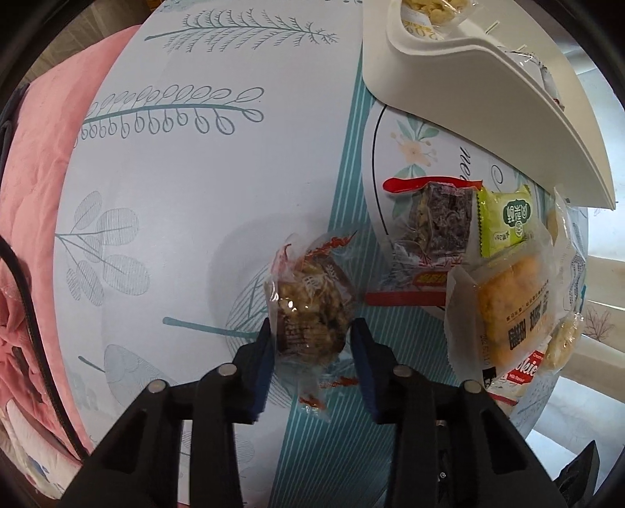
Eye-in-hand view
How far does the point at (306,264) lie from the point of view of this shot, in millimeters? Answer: About 106 millimeters.
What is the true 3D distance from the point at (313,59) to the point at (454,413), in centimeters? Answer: About 20.1 centimeters.
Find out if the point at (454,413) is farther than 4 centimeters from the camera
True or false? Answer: True.
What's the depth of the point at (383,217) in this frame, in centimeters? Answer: About 13.0 centimeters.
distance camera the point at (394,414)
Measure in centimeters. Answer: About 6.5 centimeters.
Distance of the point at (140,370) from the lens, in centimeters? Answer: About 11.7 centimeters.
